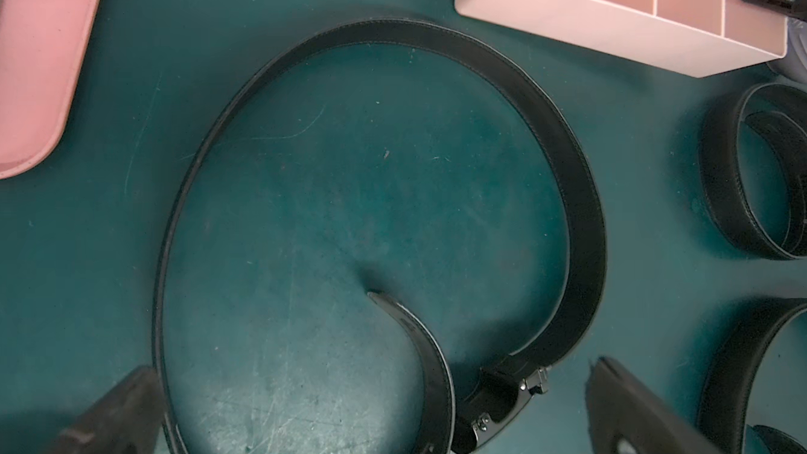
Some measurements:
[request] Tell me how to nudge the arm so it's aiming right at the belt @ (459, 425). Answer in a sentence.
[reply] For a straight-on approach to the belt @ (459, 425), shift the end effector 0.062 meters right and 0.163 meters down.
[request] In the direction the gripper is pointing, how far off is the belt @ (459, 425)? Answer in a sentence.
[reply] Along the gripper's pointing direction, the belt @ (459, 425) lies ahead of the fingertips by 0.098 meters.
